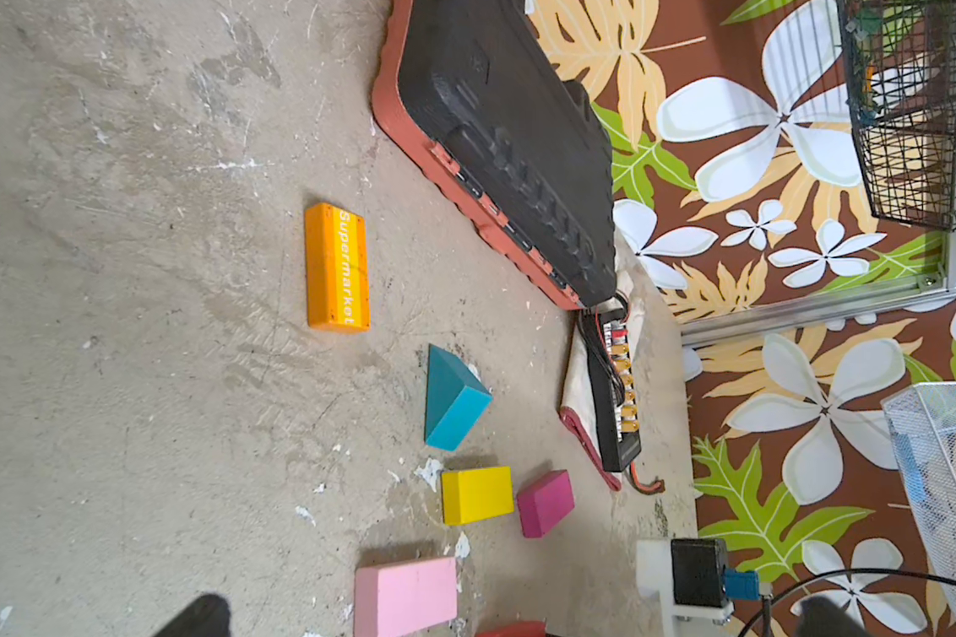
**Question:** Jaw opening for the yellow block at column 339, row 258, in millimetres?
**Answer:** 29 mm

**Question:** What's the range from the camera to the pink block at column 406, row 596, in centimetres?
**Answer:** 27.5 cm

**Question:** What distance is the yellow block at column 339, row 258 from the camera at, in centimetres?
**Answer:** 28.2 cm

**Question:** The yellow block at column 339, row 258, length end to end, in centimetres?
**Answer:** 5.9 cm

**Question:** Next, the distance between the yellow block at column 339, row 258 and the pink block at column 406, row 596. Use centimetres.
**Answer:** 15.8 cm

